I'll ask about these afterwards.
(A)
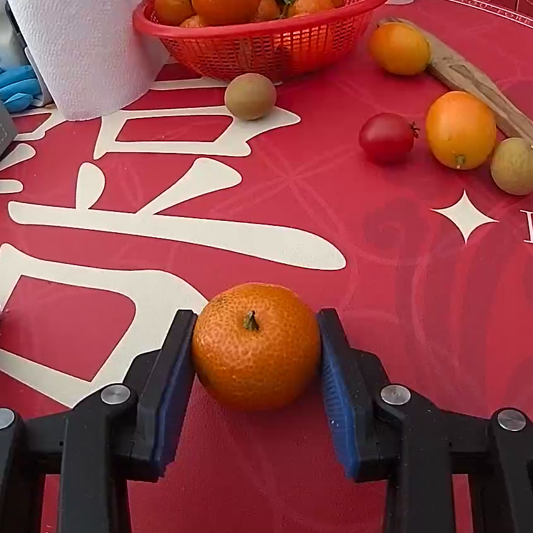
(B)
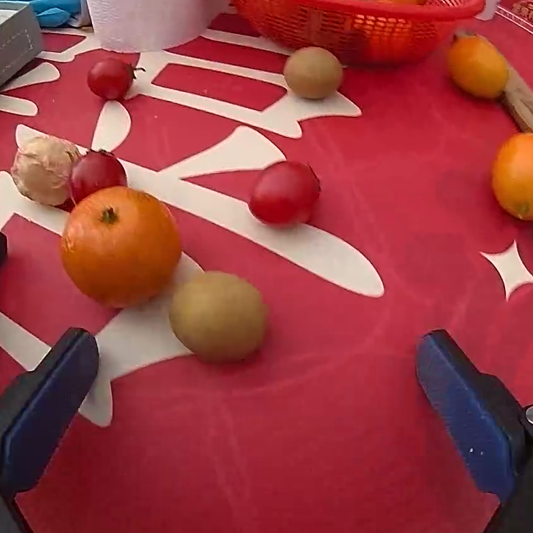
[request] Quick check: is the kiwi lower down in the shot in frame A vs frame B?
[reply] No
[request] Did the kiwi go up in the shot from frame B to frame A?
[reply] Yes
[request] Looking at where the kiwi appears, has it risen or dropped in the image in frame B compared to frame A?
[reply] Dropped
